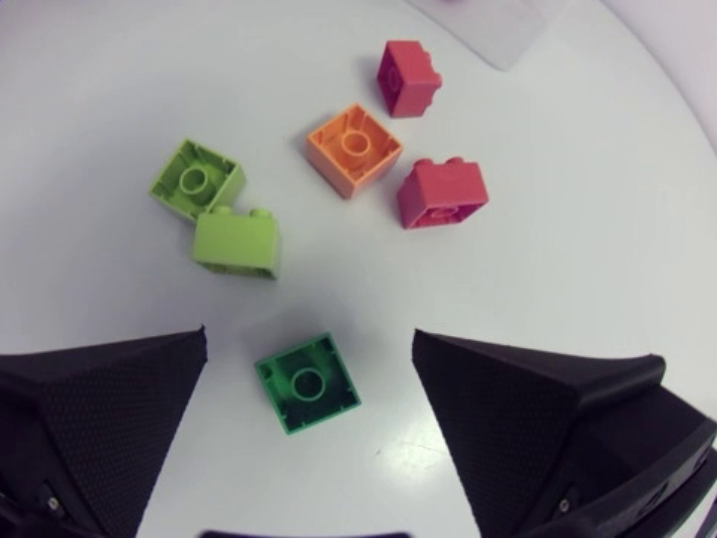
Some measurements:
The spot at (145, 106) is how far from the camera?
15.4 centimeters.
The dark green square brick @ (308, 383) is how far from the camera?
12.9 centimeters.
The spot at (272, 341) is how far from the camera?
14.6 centimeters.
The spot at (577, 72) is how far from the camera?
21.8 centimeters.
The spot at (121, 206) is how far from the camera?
14.3 centimeters.
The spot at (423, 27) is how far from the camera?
19.4 centimeters.
